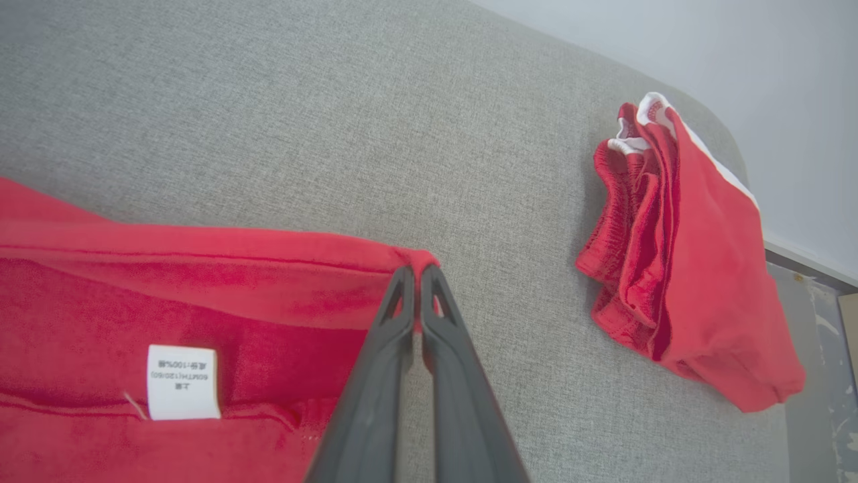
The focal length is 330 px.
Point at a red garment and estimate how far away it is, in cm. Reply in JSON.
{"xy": [686, 307], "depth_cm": 16.2}
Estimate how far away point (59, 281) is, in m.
0.142
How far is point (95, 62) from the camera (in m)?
0.175
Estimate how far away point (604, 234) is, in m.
0.185
